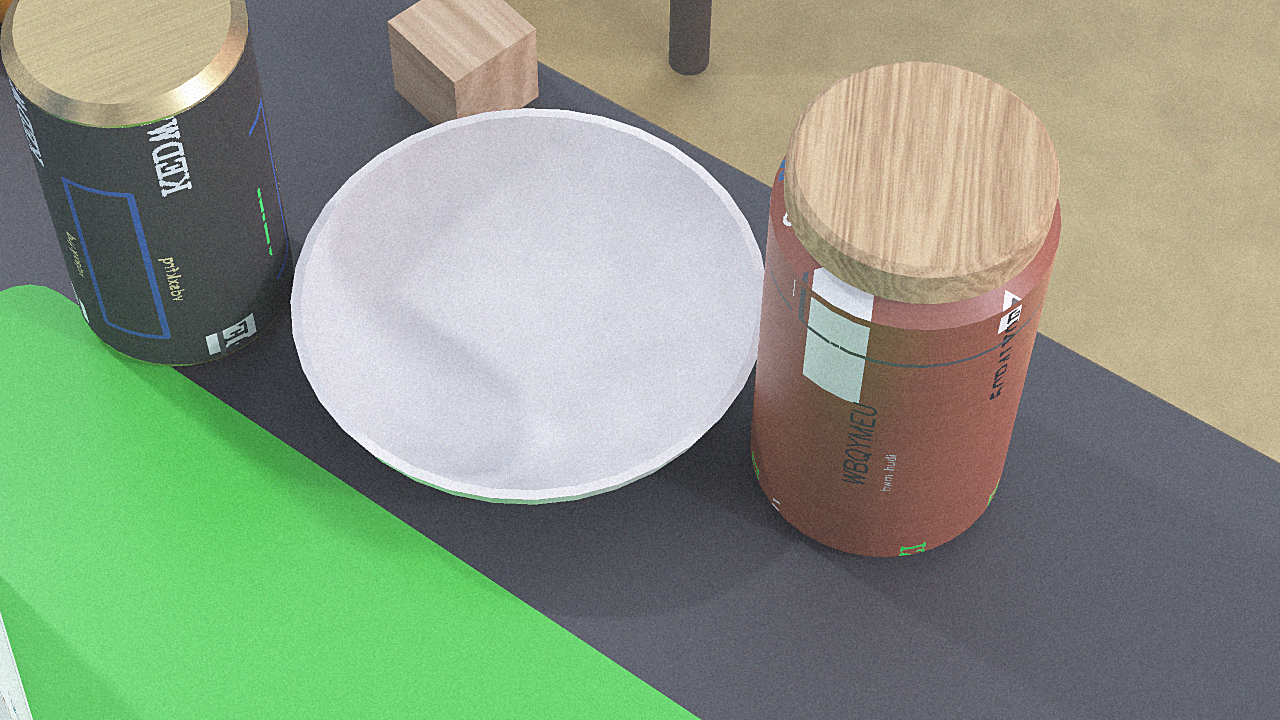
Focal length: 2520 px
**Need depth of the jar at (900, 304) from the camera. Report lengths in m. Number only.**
0.620

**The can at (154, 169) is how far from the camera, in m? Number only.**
0.674

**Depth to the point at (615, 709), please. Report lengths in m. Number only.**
0.696

